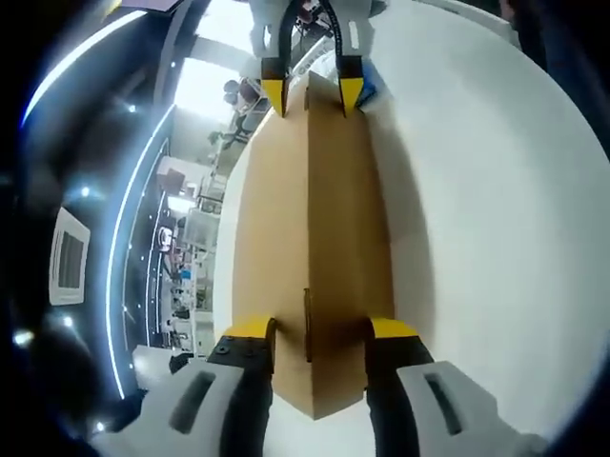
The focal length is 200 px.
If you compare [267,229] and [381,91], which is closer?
[267,229]

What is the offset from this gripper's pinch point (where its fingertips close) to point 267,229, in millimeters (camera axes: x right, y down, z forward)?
(-32, -52, 18)

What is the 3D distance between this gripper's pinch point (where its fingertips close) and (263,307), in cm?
3.4

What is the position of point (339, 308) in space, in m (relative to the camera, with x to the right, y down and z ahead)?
(0.013, 0.041, 0.102)

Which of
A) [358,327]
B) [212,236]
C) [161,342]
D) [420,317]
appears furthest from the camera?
[161,342]

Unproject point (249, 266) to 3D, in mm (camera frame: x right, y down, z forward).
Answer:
(-55, 28, 158)

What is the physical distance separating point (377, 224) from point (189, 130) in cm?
563.5

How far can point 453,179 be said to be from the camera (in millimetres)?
117

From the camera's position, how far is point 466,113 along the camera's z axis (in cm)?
10.1

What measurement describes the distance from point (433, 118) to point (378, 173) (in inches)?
2.87

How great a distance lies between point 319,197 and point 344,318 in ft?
0.229

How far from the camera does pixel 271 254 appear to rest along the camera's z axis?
13.3 cm

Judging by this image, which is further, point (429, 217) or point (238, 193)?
point (238, 193)

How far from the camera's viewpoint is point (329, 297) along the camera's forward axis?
101 mm

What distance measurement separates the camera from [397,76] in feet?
0.500

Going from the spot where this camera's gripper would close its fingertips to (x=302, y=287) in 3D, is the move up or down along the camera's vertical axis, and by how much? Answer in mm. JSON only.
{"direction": "up", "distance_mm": 23}

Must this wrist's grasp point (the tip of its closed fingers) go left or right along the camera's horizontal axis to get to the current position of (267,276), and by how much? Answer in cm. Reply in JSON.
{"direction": "left", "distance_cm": 3.0}

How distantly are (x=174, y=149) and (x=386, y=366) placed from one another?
6156 millimetres

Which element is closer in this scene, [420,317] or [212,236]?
[420,317]

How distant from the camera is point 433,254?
128 mm

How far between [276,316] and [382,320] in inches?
2.48

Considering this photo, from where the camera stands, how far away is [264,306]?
0.129 metres

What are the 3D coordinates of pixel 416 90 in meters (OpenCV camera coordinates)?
(0.094, -0.133, 0.137)

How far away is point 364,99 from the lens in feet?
0.631

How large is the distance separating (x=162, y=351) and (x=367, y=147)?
5.551 metres

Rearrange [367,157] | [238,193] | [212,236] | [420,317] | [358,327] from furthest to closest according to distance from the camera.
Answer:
1. [212,236]
2. [238,193]
3. [367,157]
4. [420,317]
5. [358,327]

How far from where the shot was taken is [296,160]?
0.421 ft
